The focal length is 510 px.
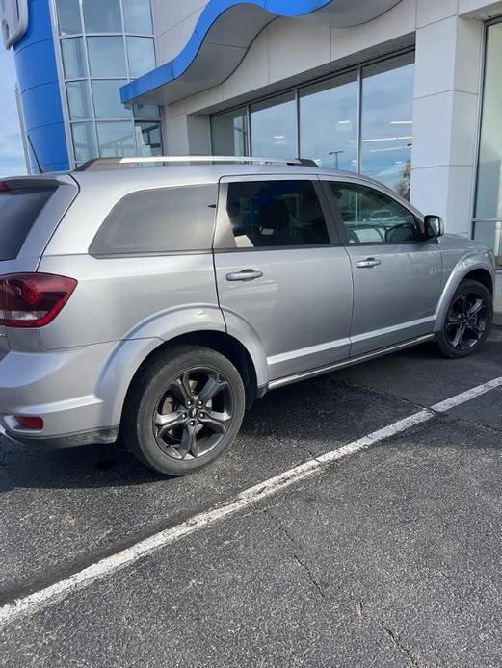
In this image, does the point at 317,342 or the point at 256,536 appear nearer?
the point at 256,536

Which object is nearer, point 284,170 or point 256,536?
point 256,536

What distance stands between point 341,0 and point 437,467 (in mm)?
7023

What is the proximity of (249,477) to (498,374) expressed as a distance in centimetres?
282

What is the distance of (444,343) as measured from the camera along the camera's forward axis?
4.98 metres

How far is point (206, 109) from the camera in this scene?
41.3ft

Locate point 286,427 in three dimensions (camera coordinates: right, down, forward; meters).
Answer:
(0.26, 0.69, 3.74)

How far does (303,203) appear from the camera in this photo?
12.2 ft

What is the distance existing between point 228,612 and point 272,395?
7.87 ft

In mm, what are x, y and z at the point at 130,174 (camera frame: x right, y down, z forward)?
(-701, -928, 2949)

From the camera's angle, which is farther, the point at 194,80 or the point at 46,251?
the point at 194,80

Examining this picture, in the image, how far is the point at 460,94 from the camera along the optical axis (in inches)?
281

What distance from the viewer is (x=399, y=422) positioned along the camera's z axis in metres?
3.75

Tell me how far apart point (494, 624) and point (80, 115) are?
16.1 metres

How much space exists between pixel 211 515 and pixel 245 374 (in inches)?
39.8

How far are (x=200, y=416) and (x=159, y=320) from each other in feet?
2.22

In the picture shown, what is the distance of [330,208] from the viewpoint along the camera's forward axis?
151 inches

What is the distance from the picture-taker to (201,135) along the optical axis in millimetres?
13398

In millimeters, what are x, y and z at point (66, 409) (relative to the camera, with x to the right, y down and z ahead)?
(-966, 395, 2646)

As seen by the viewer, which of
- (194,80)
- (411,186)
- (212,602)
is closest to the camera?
(212,602)

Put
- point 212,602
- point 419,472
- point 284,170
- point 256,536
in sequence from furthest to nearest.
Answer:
point 284,170 > point 419,472 > point 256,536 > point 212,602

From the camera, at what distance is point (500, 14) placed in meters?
6.86

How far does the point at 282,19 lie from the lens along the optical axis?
9547mm
